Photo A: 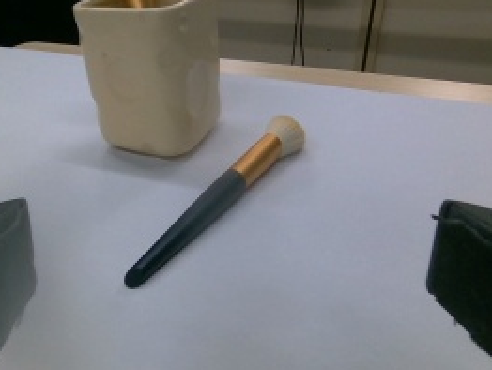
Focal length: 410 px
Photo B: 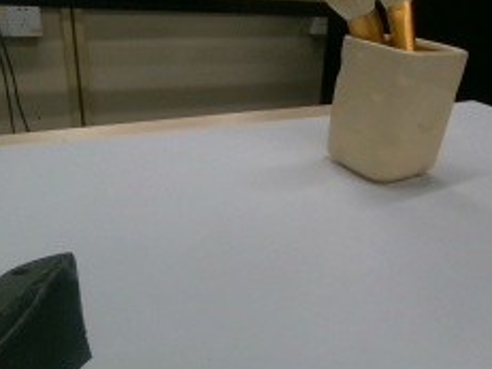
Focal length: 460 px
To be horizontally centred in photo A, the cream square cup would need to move right.
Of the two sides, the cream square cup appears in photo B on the right.
